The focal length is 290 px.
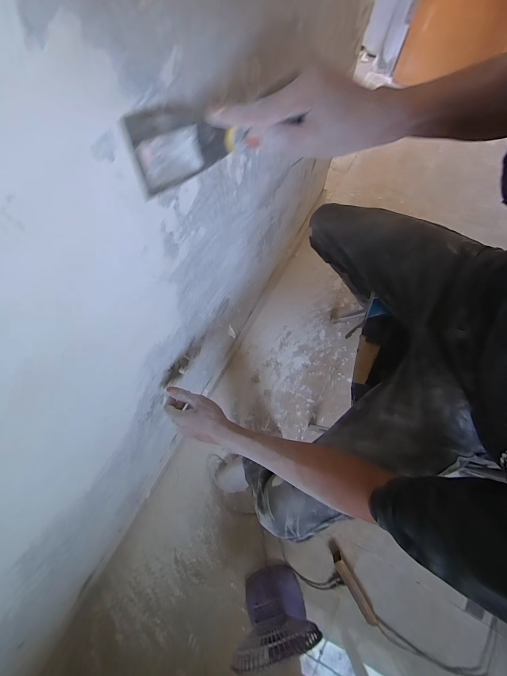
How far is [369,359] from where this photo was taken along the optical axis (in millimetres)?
611

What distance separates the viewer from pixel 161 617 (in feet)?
2.580

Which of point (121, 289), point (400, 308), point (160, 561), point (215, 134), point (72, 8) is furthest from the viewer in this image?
point (160, 561)

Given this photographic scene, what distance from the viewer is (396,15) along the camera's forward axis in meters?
1.074

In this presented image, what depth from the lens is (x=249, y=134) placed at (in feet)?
0.853

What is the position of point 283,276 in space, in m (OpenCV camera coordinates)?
(0.109, -0.225, 1.061)

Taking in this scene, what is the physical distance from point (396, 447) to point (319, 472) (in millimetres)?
128

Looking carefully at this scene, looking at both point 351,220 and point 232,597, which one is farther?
point 232,597

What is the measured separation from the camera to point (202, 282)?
0.508 metres

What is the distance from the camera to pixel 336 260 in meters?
0.696

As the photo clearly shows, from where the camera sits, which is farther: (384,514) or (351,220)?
(351,220)

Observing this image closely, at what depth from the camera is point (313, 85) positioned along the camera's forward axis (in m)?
0.241

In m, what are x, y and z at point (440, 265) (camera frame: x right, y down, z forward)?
(0.333, -0.129, 0.519)

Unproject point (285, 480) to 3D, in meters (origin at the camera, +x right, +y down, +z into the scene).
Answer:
(0.048, 0.211, 0.430)

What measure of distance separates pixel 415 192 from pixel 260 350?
834 millimetres

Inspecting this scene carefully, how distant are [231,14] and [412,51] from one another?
1251 mm

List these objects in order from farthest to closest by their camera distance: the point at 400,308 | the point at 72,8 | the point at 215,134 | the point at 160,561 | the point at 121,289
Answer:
the point at 160,561, the point at 400,308, the point at 121,289, the point at 215,134, the point at 72,8

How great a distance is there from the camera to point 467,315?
0.468m

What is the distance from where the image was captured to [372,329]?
628 millimetres

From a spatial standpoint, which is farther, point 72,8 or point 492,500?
point 492,500

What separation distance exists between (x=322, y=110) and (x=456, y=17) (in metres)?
1.273

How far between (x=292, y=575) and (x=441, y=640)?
0.438 metres

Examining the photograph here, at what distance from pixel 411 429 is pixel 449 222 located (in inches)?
39.02
